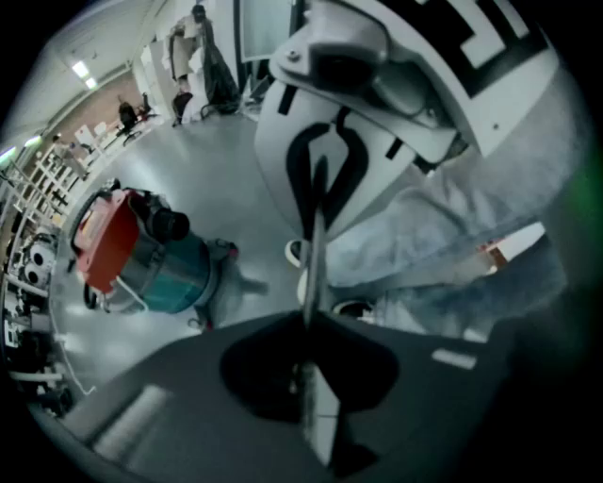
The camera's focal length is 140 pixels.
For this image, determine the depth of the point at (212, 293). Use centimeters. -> 50.3 cm
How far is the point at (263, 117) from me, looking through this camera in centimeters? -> 7.0 cm
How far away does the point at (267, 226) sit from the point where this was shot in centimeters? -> 69.0 cm
